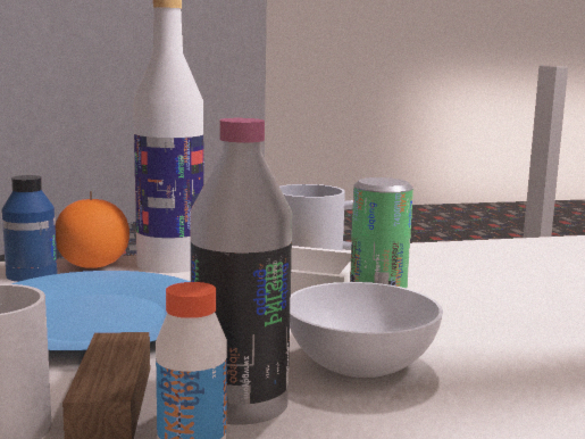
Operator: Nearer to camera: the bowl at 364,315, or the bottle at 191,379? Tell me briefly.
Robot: The bottle is in front.
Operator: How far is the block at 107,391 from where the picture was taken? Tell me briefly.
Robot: Its depth is about 52.2 cm.
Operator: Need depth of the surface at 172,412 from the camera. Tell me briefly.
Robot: About 48.3 cm.
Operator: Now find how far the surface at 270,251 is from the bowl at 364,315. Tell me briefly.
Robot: Straight line: 19.8 cm.
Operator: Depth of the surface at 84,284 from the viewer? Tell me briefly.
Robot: About 81.3 cm from the camera.
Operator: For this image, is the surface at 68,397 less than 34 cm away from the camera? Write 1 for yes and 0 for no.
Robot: 0
